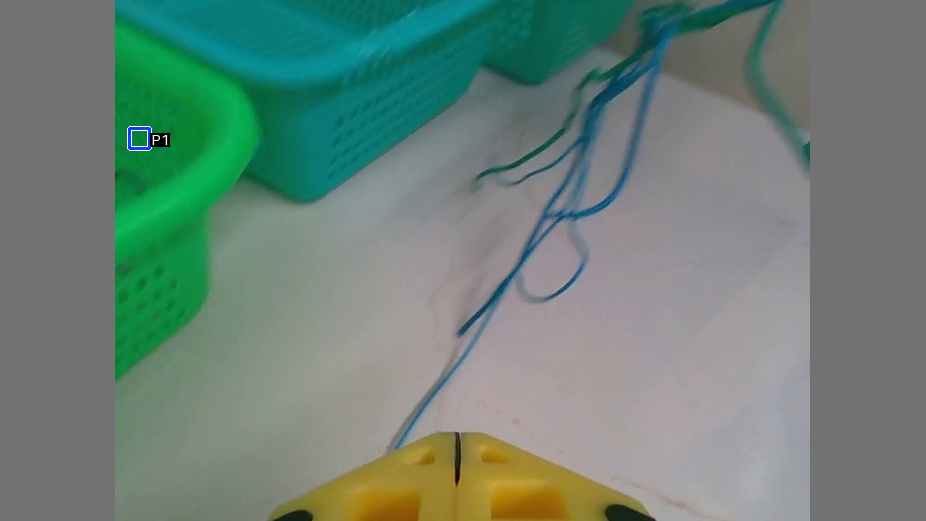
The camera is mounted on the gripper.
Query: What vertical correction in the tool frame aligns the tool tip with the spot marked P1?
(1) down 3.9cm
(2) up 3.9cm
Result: 2
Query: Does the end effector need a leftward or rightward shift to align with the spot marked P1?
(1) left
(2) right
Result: 1
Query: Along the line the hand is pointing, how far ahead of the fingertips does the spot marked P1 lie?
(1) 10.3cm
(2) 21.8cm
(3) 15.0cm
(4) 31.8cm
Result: 3
